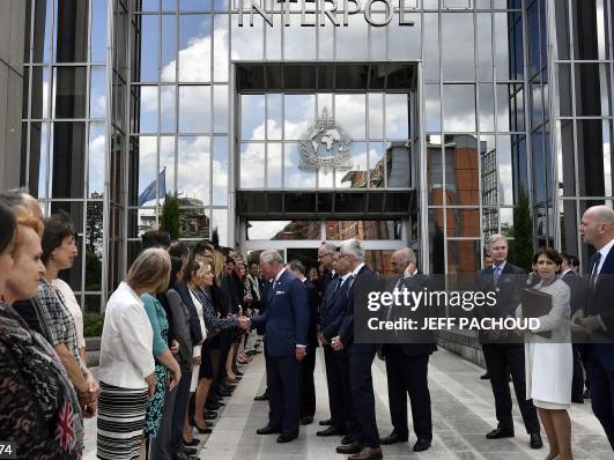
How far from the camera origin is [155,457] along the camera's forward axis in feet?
16.8

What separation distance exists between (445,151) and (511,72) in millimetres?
3570

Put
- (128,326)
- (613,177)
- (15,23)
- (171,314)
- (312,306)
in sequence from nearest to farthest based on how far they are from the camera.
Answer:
(128,326) → (171,314) → (312,306) → (15,23) → (613,177)

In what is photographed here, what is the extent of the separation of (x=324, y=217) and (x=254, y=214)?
2.42 metres

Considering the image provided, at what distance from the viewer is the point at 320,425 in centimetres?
752

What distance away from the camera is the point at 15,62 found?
9.08 metres

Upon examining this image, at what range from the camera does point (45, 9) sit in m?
18.4

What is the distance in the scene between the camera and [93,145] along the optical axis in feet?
60.2

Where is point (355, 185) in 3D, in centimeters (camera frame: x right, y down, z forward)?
(164, -151, 2044)

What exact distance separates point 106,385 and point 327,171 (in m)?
16.8

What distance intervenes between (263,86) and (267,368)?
49.7 ft

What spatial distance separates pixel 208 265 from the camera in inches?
263

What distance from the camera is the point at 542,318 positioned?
17.4ft

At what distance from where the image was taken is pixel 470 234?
1958cm

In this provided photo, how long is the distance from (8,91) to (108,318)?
6.19 meters

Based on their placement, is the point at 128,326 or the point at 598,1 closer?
the point at 128,326

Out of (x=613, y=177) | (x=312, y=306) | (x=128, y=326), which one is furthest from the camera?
(x=613, y=177)

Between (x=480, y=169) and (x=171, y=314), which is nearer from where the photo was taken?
(x=171, y=314)

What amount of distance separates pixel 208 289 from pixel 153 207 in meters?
12.8

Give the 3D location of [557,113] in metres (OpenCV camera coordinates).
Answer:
(7.34, -3.40, 17.84)

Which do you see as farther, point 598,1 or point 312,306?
point 598,1

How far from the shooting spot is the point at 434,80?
66.5 feet

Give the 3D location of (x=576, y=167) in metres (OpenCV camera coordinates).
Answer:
(7.80, -1.83, 17.68)
